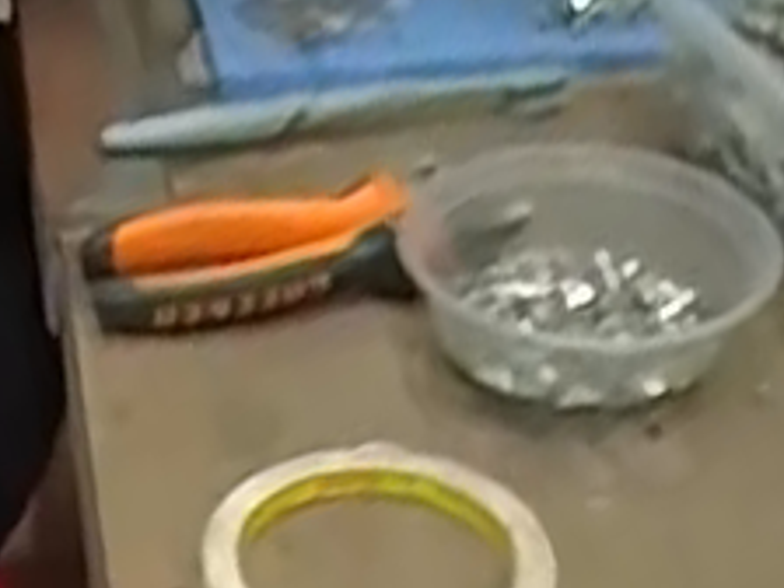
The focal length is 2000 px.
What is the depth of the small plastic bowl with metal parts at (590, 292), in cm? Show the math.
Opposite edges: (398, 258), (783, 258)
Actual size ≈ 12.5 cm
Size in pixels = 783 - 398 = 385 px
Depth = focal length × actual size / size in pixels = 2000 × 12.5 / 385 = 64.9 cm
